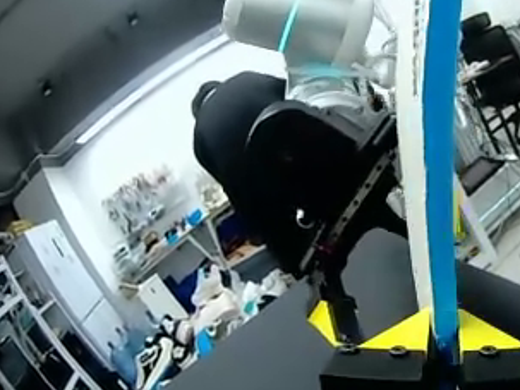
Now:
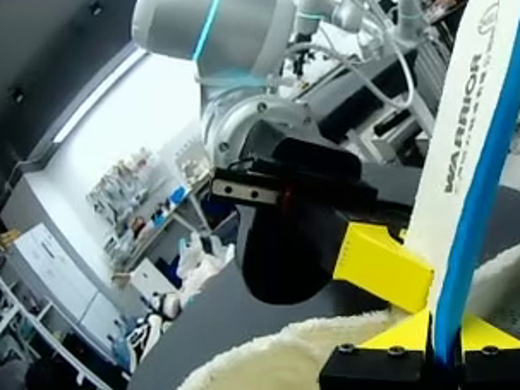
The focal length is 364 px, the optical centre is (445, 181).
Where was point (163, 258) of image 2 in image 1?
[173, 276]
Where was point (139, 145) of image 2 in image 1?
[161, 161]
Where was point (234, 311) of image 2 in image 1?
[269, 365]
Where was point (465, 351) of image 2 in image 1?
on the gripper
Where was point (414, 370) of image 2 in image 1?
on the gripper
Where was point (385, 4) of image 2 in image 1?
hidden
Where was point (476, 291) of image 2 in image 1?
out of view
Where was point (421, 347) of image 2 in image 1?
on the gripper
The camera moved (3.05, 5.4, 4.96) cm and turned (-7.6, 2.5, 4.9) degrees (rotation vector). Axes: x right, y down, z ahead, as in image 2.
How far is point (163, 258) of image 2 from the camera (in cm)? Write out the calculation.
In image 1: (173, 276)
Lens distortion: too large to triangulate
Estimated depth ≈ 337.7 cm
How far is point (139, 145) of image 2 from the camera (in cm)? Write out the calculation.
In image 1: (161, 161)
Lens distortion: too large to triangulate
Estimated depth ≈ 334.0 cm
